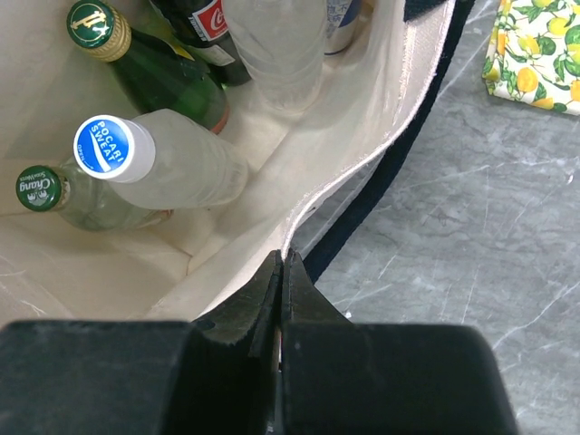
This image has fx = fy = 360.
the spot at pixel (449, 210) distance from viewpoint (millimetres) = 362
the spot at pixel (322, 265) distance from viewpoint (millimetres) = 370
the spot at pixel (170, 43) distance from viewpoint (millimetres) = 248
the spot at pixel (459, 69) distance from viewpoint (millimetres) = 353
